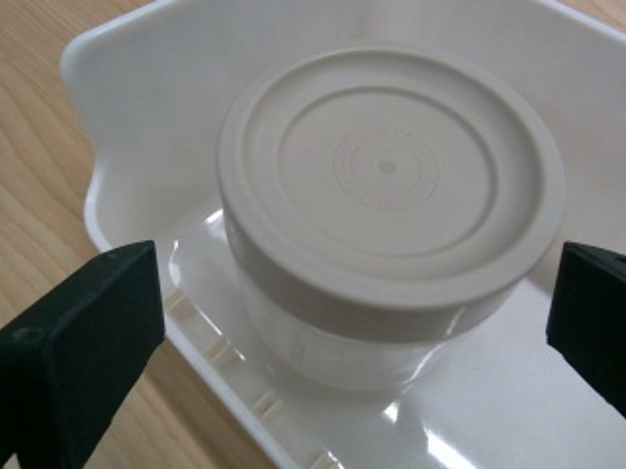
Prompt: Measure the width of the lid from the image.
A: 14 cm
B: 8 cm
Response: B: 8 cm

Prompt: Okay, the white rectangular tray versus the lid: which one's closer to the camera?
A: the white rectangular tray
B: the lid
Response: B: the lid

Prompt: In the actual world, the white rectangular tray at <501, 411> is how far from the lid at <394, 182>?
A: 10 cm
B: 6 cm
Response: A: 10 cm

